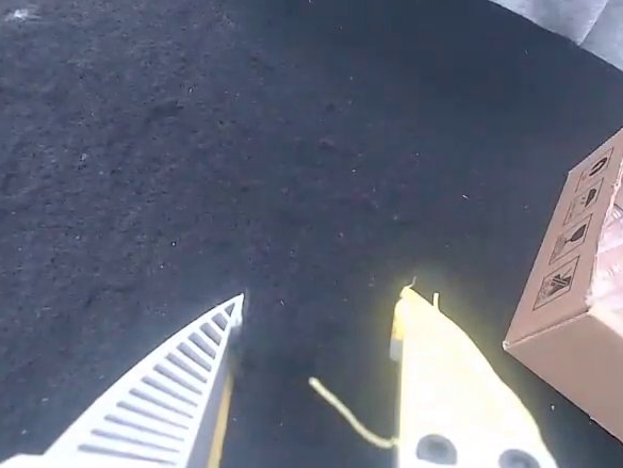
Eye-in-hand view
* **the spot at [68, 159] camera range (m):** 0.21
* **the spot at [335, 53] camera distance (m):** 0.29
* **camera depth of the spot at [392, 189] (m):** 0.25
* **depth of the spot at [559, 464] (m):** 0.21
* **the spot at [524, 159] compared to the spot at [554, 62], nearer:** spot at [524, 159]
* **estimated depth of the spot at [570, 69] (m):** 0.37
